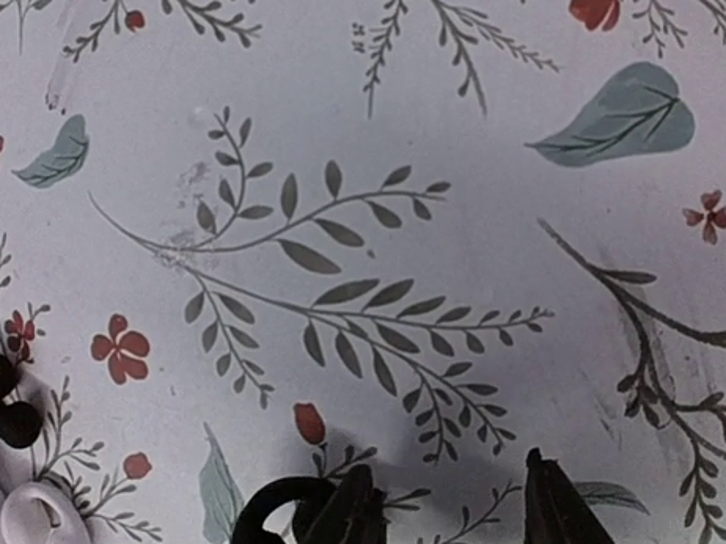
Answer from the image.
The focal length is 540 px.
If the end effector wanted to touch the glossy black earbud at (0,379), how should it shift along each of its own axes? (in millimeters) left 113, up 7 and forward 9
